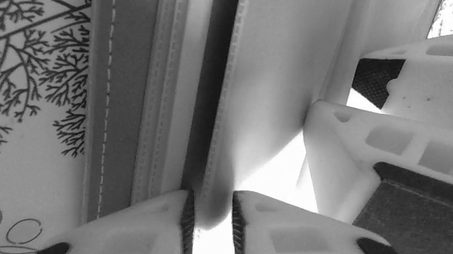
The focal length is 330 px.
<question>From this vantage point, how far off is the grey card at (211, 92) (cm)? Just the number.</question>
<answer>8.0</answer>
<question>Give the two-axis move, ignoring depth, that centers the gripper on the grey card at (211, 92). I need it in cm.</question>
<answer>left 0.1, up 3.5</answer>
